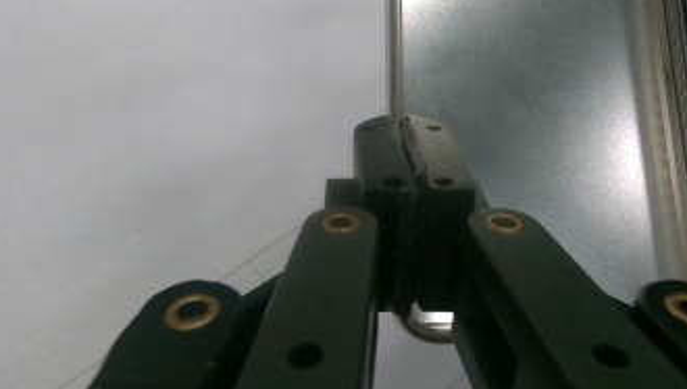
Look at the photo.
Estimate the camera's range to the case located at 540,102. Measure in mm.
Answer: 139
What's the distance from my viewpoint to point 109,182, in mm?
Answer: 209
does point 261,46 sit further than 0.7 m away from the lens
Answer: No
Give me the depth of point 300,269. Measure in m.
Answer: 0.068
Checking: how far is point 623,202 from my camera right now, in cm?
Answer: 12.6
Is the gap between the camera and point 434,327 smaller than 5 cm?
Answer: No
